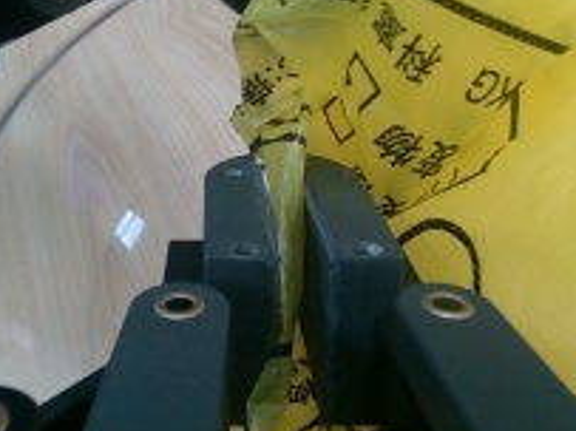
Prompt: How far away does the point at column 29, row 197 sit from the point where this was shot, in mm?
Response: about 369 millimeters

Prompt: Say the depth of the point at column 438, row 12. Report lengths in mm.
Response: about 92 millimeters

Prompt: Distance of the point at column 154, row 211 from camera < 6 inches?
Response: no

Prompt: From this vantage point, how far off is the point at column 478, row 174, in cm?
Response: about 10.6 centimeters

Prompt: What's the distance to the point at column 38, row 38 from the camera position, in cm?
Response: about 47.3 centimeters

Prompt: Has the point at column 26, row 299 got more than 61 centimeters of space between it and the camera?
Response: no

